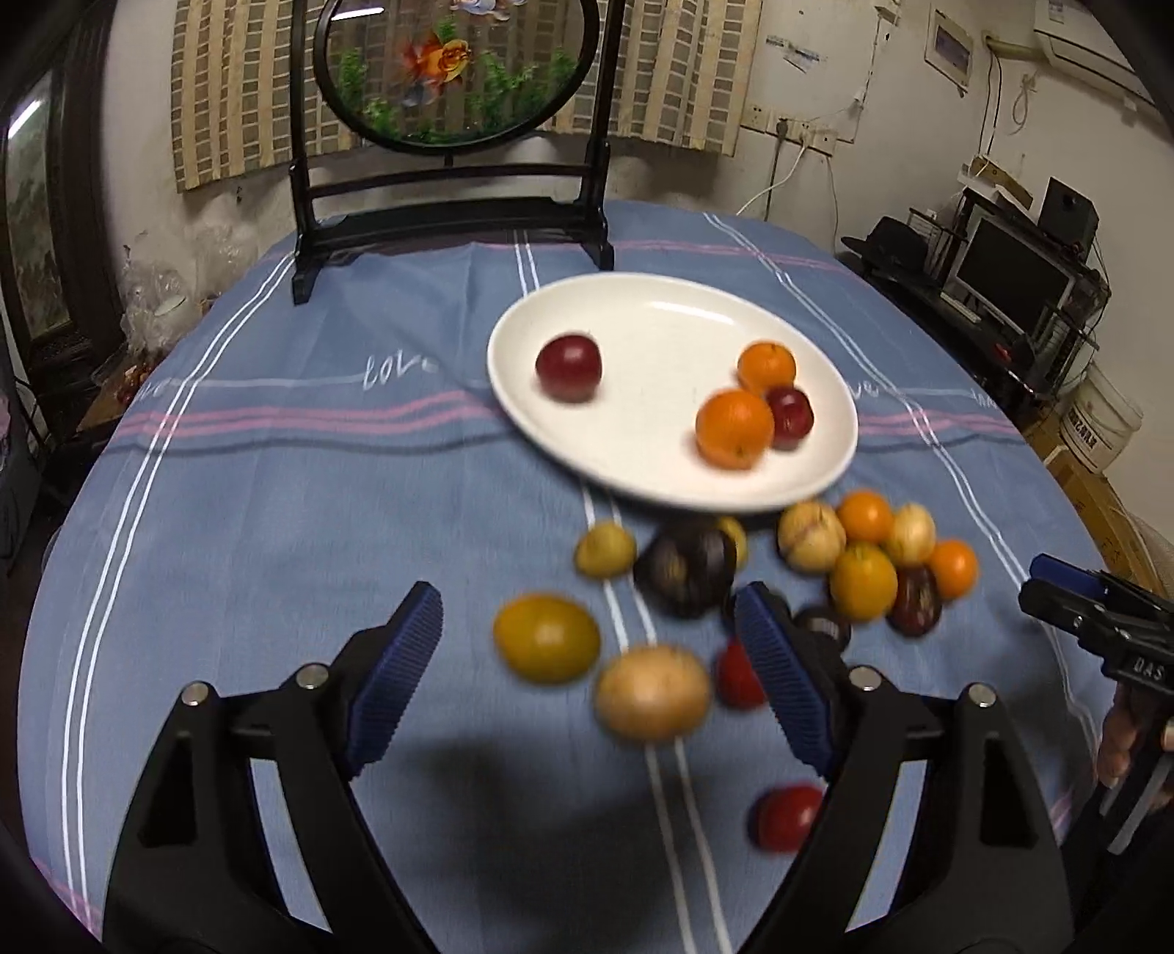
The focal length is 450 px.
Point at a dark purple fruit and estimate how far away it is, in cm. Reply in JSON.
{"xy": [687, 566], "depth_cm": 18.8}
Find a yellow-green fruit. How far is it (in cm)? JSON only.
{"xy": [547, 637], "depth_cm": 15.5}
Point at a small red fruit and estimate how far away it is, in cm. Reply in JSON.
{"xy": [738, 676], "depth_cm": 15.7}
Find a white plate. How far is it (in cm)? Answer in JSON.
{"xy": [661, 309], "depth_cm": 37.2}
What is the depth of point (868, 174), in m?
1.014
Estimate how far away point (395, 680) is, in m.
0.081
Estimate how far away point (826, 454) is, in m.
0.260
